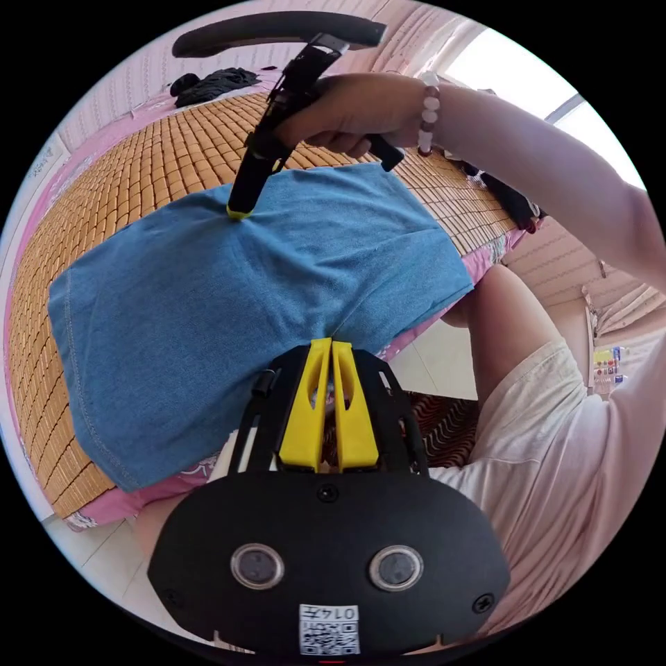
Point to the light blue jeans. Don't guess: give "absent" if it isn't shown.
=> [229, 306]
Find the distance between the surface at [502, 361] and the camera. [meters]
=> 0.254
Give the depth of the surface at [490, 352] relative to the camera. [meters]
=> 0.291
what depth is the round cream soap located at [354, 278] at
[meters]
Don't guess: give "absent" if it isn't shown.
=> absent
